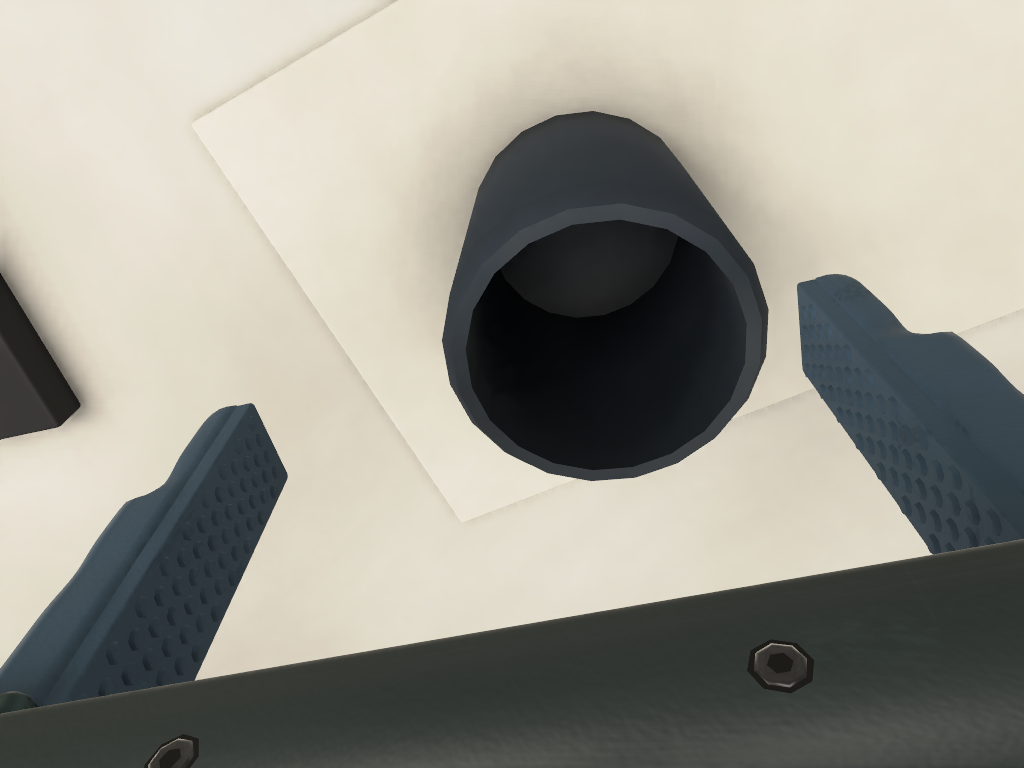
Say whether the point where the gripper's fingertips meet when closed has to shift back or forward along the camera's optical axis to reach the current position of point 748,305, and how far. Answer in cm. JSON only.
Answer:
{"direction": "forward", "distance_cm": 4.0}

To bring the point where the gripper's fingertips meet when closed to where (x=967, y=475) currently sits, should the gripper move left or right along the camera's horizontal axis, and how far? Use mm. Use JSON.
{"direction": "right", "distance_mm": 51}

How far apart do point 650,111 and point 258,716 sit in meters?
0.262

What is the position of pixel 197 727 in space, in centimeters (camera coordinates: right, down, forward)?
(-2.7, 3.0, 6.5)

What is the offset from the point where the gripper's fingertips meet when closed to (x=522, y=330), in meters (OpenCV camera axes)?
(0.002, -0.021, 0.132)

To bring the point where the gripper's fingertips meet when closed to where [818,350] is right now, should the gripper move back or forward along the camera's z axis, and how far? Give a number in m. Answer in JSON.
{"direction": "back", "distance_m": 0.019}

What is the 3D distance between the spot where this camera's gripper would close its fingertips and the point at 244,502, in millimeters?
59

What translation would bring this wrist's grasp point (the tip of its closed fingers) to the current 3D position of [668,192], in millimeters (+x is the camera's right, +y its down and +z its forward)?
(37, -49, 35)

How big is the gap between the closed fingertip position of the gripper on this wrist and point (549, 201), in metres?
0.057

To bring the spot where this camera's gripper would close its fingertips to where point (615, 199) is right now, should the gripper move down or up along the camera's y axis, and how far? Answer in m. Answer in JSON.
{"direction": "up", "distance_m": 0.046}

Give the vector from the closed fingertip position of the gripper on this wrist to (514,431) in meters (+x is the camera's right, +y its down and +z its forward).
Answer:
(-0.002, 0.014, 0.068)

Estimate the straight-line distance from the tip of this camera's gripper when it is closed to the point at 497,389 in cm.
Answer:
7.8

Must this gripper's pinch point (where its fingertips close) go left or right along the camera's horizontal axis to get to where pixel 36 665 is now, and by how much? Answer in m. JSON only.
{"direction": "left", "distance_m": 0.064}

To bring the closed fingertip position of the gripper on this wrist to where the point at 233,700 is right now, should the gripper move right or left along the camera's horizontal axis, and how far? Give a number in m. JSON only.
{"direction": "left", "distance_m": 0.027}

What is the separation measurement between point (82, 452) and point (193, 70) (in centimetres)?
20.0

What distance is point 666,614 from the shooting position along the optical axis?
0.206 ft

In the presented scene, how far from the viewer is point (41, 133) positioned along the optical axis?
0.961 feet

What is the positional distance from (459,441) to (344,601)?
130 mm

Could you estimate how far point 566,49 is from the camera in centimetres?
26.9

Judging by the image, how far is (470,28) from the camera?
0.876ft
